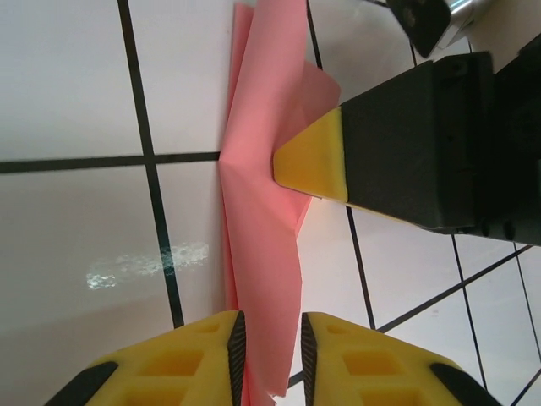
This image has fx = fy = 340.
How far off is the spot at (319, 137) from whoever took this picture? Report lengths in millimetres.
127
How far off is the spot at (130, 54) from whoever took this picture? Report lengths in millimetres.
124
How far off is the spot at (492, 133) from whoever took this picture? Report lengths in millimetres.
111
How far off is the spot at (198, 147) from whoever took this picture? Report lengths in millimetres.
134
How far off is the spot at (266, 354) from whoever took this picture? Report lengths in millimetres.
133
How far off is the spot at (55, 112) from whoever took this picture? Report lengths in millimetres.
108
